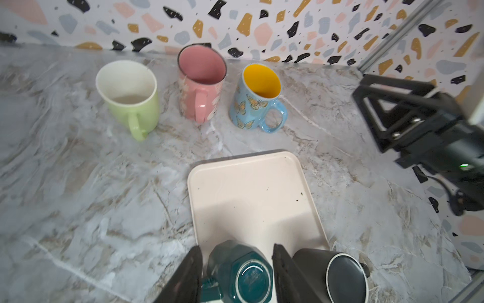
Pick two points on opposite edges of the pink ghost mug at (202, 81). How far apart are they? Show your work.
True size ≈ 13.8 cm
Edges: (201, 44), (204, 122)
Size in the image = √((204 - 201)² + (122 - 44)²) = 78 px
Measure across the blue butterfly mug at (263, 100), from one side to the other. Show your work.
True size ≈ 10.7 cm
Edges: (235, 91), (285, 107)
Size in the image = √((285 - 235)² + (107 - 91)²) = 52 px
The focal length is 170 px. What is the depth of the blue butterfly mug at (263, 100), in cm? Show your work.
Depth = focal length × true size / size in the image = 170 × 10.7 / 52 = 35.0 cm
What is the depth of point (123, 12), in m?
0.356
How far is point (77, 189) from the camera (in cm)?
28.5
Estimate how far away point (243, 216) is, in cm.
34.7
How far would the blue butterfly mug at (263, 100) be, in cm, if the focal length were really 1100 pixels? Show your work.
Depth = focal length × true size / size in the image = 1100 × 10.7 / 52 = 226.3 cm
